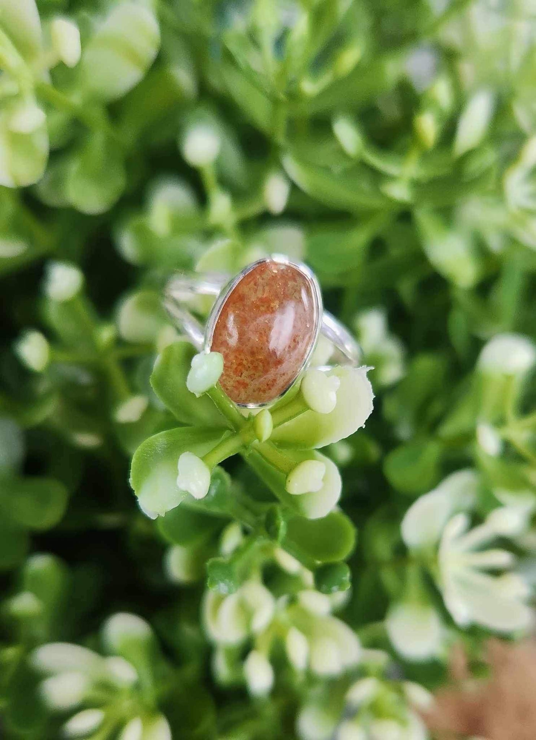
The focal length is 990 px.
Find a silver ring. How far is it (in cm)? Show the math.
Location: (259, 325)
Edge pixels: (165, 296), (358, 357)
Size in the image = √((358 - 165)² + (357 - 296)²) = 202 px
Actual size ≈ 1.9 cm
Distance = focal length × actual size / size in the image = 990 × 1.9 / 202 = 9.3 cm
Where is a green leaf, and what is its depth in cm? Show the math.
Location: (337, 186)
Edge pixels: (285, 169), (391, 203)
Size in the image = √((391 - 285)² + (203 - 169)²) = 111 px
Actual size ≈ 1.2 cm
Distance = focal length × actual size / size in the image = 990 × 1.2 / 111 = 10.7 cm
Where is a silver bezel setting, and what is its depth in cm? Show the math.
Location: (233, 286)
Edge pixels: (247, 407), (282, 254)
Size in the image = √((282 - 247)² + (407 - 254)²) = 157 px
Actual size ≈ 1.5 cm
Distance = focal length × actual size / size in the image = 990 × 1.5 / 157 = 9.5 cm
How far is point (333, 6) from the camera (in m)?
0.106
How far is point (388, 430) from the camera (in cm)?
12.3
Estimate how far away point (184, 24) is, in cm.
11.5
